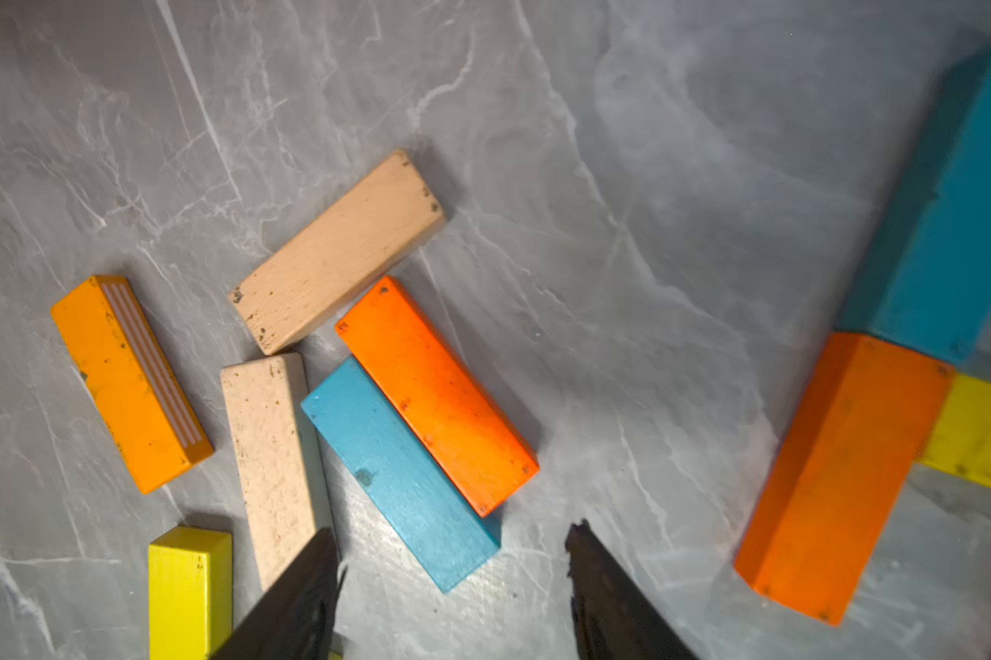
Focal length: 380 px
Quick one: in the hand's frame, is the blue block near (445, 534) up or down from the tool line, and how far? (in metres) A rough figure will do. 0.04 metres down
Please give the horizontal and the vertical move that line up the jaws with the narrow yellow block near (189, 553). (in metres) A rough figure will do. 0.11 metres left, then 0.06 metres down
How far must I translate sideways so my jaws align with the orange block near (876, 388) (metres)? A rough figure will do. 0.14 metres right
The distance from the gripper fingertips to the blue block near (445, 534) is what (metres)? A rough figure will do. ~0.06 metres
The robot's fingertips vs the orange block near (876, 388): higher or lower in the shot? lower
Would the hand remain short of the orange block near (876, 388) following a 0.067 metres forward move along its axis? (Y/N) N
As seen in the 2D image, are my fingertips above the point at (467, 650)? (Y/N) Y
